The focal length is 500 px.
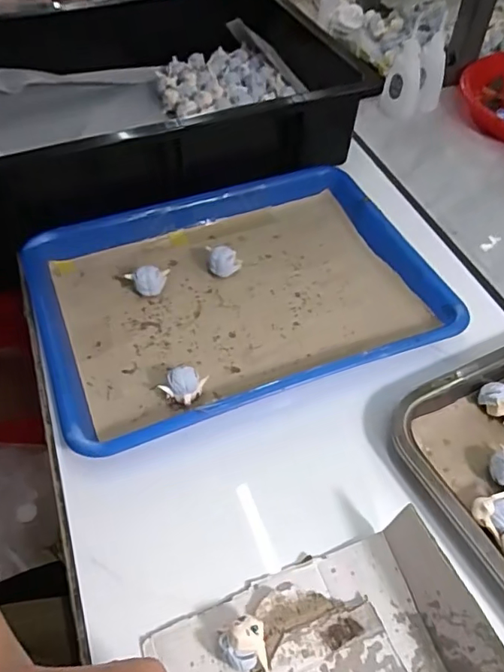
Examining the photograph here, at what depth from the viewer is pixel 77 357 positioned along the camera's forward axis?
42.0cm

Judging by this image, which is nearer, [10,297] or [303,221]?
[303,221]

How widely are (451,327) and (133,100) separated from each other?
589 mm

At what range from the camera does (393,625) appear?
0.908ft

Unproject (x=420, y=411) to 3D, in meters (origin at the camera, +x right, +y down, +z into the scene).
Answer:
(0.124, 0.058, 0.366)

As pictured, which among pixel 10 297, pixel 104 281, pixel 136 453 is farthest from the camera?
pixel 10 297

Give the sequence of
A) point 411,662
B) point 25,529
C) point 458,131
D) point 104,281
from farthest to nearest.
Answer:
point 25,529 → point 458,131 → point 104,281 → point 411,662

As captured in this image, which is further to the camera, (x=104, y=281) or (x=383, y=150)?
(x=383, y=150)

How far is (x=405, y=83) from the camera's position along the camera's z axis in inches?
25.17

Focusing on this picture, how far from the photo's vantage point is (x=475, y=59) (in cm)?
69.0

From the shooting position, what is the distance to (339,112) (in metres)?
0.523

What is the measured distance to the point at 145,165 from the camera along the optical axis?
0.523 m

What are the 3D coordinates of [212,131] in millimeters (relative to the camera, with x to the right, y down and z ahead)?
(-37, -186, 494)

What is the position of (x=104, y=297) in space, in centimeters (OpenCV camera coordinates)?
(-13.6, -3.2, 47.0)

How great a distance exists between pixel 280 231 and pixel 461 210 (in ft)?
0.612

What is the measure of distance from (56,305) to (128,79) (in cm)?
47.3

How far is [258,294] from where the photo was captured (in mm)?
459

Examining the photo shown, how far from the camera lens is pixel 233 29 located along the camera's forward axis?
77.4cm

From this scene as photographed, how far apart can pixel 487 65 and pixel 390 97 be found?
0.161 m

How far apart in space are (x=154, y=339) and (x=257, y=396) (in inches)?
4.62

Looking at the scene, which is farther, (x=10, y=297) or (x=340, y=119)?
(x=10, y=297)

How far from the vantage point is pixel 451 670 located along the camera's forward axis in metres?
0.259

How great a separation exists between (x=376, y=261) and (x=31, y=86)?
0.583 meters
